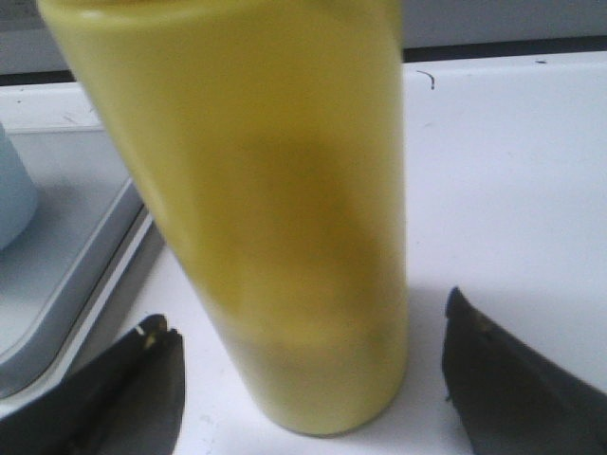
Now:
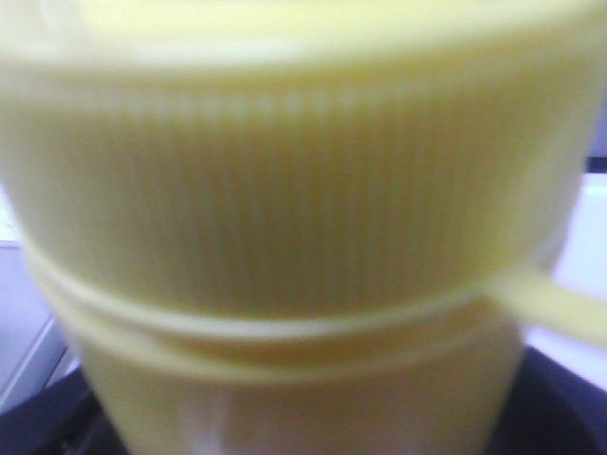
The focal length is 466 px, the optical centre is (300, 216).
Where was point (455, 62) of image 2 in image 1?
out of view
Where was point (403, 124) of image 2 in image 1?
out of view
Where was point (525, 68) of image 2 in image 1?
out of view
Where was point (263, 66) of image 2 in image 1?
out of view
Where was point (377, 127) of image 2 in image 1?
out of view
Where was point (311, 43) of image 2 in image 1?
out of view
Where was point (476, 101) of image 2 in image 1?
out of view
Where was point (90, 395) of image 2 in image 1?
on the gripper
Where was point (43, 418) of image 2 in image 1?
on the gripper
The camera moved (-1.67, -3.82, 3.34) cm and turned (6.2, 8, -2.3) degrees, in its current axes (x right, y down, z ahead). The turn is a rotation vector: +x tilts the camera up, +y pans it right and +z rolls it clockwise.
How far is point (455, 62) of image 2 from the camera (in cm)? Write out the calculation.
Match in image 1: out of view, so can't triangulate
Depth by eye ~ 15.2 cm
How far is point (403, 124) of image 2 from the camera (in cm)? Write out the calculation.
Match in image 1: out of view, so can't triangulate
Depth by eye ~ 14.4 cm
